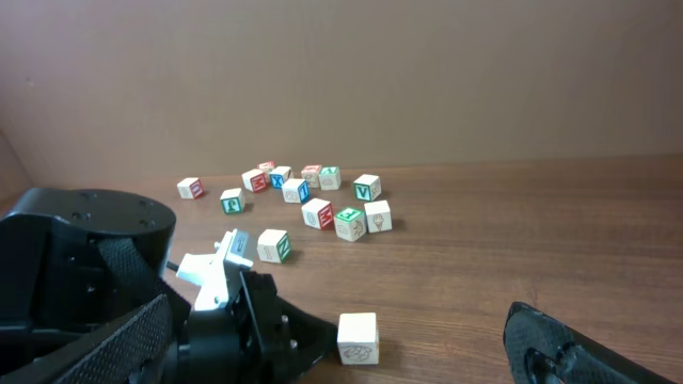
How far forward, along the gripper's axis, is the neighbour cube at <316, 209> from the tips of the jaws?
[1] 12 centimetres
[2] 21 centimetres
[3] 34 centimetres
3
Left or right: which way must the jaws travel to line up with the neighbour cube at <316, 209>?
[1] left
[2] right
1
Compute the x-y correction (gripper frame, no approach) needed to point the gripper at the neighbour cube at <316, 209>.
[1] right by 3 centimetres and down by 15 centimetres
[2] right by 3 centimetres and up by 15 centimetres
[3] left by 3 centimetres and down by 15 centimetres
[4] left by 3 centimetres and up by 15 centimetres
3
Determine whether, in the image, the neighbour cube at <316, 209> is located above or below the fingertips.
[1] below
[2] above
2
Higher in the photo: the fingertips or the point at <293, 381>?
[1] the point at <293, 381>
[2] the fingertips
2
